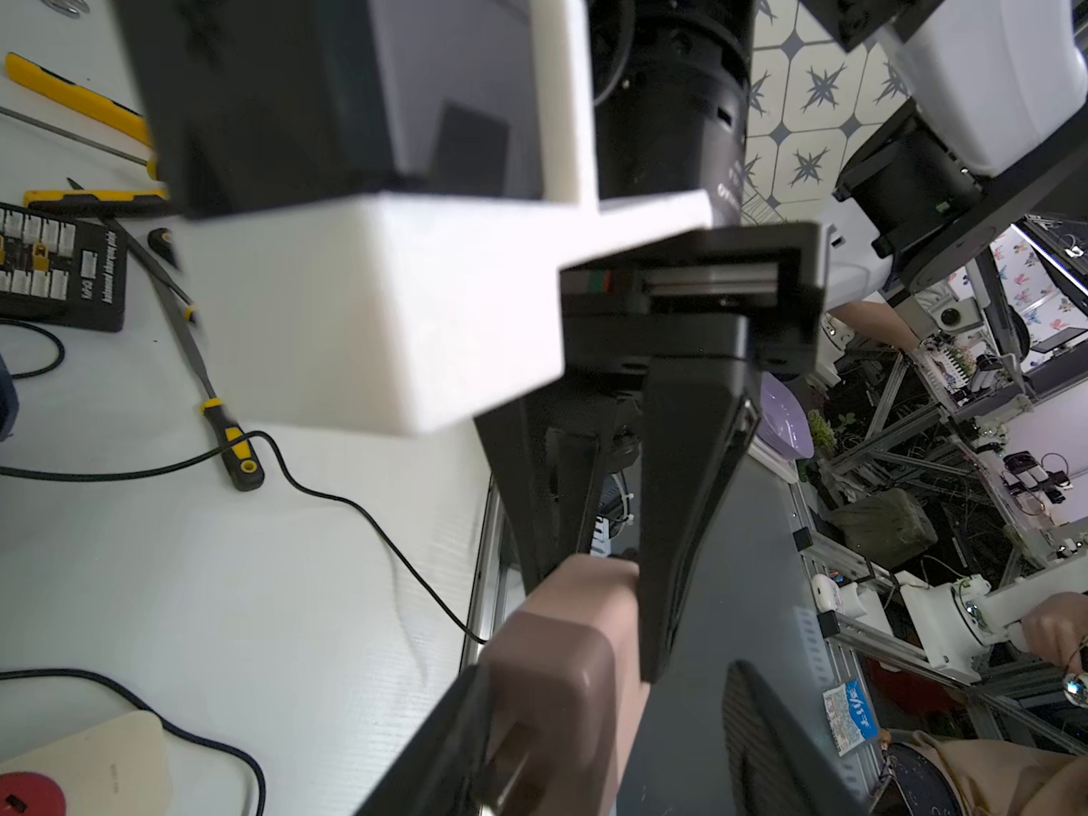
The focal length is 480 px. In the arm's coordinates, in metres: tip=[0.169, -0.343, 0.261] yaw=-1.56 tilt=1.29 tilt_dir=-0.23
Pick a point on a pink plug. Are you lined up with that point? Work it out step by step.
Pink plug: pixel (562, 690)
Where the gripper would land if lowered vertically: (609, 689)
Offset right in the picture ≈ -0.012 m
Offset up in the picture ≈ -0.003 m
Picture right, in the arm's axes = (cos(yaw), sin(yaw)) = (cos(-1.56), sin(-1.56)) = (0.011, -1.000)
Picture up, in the arm's axes = (-sin(yaw), cos(yaw)) = (1.000, 0.011)
Move = offset right · picture right + offset up · picture up = -0.012 · (0.011, -1.000) + (-0.003) · (1.000, 0.011) = (-0.003, 0.012) m
Target = tip + move = (0.169, -0.343) + (-0.003, 0.012) = (0.166, -0.331) m
Distance to move = √((-0.003)² + 0.012²) = 0.012 m
Lined up (within 0.02 m)? 0.012 < 0.02, so yes
